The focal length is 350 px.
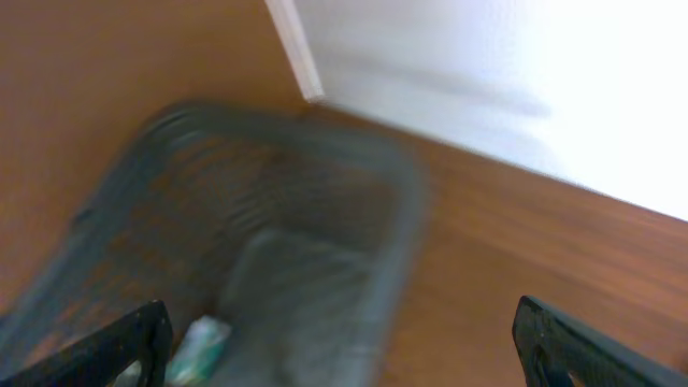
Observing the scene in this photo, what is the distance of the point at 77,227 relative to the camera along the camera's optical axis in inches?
13.39

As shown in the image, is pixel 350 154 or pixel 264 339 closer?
pixel 350 154

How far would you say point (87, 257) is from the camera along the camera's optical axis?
0.351 meters

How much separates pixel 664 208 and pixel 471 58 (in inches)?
14.31

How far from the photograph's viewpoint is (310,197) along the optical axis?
0.489 metres

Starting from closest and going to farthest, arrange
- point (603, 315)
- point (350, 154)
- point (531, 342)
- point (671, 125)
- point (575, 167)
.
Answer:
point (531, 342) < point (350, 154) < point (671, 125) < point (603, 315) < point (575, 167)

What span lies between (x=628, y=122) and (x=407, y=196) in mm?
339

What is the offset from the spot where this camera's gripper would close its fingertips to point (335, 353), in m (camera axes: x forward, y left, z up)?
(0.371, 0.012, -0.179)

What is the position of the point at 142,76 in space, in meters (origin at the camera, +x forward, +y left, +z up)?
(0.444, 0.260, 0.151)

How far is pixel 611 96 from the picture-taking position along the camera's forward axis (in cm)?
41.2

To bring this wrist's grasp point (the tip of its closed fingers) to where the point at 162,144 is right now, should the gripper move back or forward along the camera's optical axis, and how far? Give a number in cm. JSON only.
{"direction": "forward", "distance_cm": 28.6}

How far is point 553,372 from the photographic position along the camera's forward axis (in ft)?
0.255

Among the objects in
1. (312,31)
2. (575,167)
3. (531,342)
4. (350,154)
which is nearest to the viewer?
(531,342)

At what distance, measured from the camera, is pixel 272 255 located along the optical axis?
0.554 meters

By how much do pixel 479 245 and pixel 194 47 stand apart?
51.0 cm

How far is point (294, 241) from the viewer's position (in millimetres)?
561

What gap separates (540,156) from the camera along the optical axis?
1.799ft

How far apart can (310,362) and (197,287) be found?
0.193m

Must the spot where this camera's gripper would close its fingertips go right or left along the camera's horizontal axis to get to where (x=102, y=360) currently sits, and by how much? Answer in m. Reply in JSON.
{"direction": "left", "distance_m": 0.049}

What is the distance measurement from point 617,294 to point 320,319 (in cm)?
41.1

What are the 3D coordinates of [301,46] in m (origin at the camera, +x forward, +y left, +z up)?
(0.626, 0.079, 0.266)

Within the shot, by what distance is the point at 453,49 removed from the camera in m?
0.471

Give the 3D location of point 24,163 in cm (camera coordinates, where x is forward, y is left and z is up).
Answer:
(37.3, 34.8, 3.3)

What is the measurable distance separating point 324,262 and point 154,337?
451 millimetres

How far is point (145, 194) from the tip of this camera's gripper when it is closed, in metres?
0.367

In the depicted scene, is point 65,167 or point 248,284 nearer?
point 65,167

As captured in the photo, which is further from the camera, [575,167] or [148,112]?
[575,167]
